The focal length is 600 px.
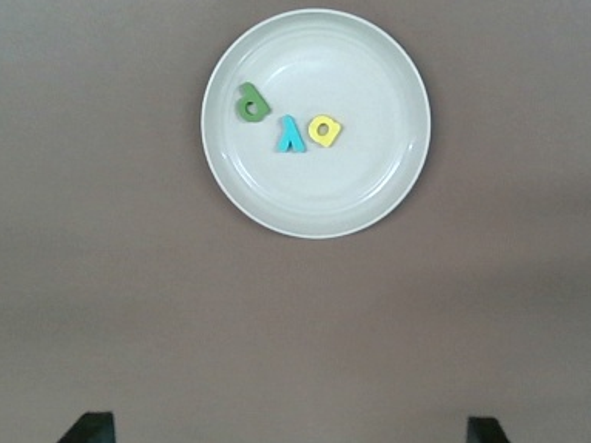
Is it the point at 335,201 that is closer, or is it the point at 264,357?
the point at 335,201

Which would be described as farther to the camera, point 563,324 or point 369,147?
point 563,324

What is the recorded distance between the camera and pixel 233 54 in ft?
1.67

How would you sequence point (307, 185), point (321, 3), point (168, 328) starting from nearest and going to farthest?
point (321, 3), point (307, 185), point (168, 328)

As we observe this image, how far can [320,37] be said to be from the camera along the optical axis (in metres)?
0.51

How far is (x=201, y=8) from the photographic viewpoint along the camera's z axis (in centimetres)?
52.0

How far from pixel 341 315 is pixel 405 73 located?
9.44 inches

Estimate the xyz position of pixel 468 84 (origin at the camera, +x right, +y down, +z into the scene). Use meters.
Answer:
(0.154, -0.123, 0.521)

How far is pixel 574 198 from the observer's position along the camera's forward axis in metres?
0.54

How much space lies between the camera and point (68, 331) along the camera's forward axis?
61.3 centimetres

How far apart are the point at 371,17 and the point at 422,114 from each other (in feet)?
0.31

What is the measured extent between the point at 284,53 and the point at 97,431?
42.8 cm

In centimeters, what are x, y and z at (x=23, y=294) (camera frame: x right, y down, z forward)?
(-26.6, 7.1, 60.5)

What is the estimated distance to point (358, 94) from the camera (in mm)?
527

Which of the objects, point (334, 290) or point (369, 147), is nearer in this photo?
point (369, 147)

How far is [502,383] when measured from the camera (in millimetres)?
597

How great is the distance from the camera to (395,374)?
602 mm

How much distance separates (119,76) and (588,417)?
0.57m

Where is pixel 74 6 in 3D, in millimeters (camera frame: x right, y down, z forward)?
(-191, -187, 527)

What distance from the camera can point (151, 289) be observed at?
595 mm

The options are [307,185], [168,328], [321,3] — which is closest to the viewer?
[321,3]

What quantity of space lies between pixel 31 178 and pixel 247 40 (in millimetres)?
243

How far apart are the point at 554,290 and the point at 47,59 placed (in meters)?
0.52
